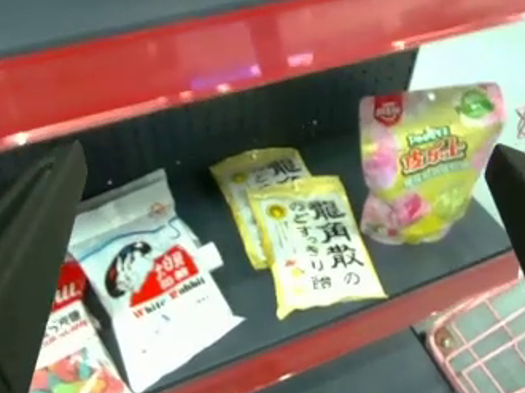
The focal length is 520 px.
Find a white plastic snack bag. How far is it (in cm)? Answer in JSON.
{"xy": [147, 263], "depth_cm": 59.7}
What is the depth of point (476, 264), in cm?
65.4
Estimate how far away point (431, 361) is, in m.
0.979
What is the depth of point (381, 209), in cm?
63.9
